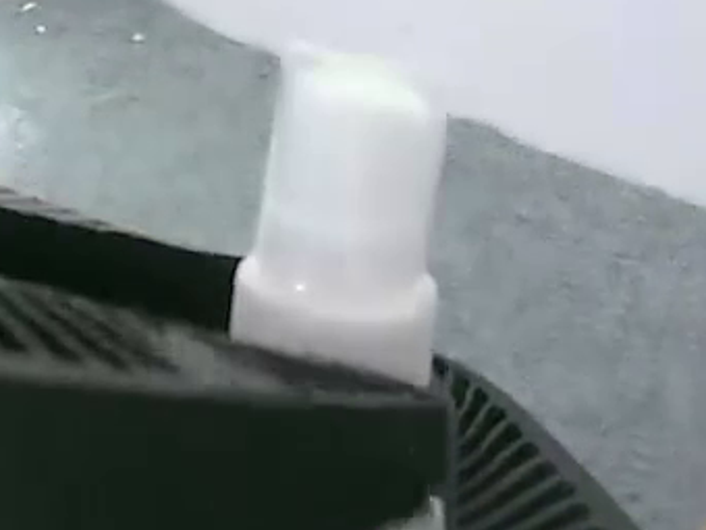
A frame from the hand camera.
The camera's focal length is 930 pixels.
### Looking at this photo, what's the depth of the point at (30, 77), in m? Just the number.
0.549

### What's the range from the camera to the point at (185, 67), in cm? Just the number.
57.2

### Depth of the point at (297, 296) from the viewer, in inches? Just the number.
4.3

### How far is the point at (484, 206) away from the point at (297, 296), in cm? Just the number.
38.2

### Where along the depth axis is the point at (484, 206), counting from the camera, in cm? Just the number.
48.3

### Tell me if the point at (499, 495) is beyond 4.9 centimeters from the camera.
Yep.

